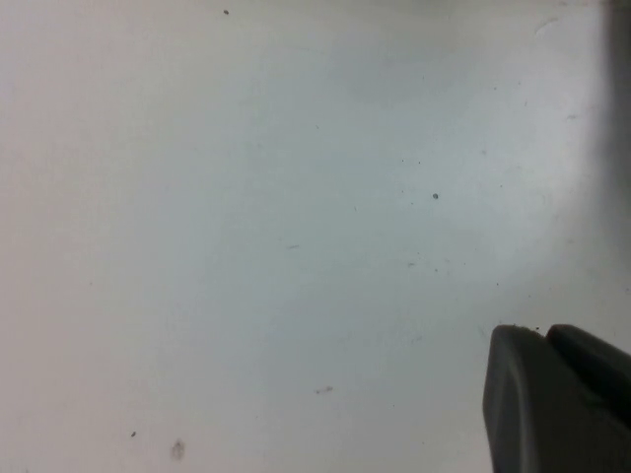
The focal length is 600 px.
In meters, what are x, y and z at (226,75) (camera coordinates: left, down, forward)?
(0.049, -0.100, 0.343)

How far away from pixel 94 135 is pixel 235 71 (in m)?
0.087

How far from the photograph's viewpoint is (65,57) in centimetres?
32.2

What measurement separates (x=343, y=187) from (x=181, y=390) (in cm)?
14.2

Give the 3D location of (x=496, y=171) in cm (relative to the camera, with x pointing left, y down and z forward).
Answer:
(-11.4, -4.8, 37.1)

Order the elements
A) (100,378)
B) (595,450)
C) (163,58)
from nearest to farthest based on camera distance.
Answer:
(595,450)
(100,378)
(163,58)

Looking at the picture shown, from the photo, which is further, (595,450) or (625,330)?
(625,330)

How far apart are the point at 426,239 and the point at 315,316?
0.082 metres

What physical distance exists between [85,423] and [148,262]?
0.081 meters

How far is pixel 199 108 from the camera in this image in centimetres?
33.4

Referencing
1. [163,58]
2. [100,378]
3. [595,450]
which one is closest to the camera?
[595,450]

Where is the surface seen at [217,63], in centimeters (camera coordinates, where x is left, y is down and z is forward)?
(5.4, -10.7, 34.4)

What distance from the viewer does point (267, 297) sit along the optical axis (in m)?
0.315

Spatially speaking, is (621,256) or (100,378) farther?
(621,256)

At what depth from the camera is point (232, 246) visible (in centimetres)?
31.8

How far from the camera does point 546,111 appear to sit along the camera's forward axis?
15.46 inches

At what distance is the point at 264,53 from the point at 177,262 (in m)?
0.136

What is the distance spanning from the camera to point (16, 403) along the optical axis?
274 mm

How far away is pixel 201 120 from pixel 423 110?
13.6 centimetres

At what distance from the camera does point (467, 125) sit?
0.375 m

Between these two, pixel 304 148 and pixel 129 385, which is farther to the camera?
pixel 304 148

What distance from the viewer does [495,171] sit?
1.218 feet

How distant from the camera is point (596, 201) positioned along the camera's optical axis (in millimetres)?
384
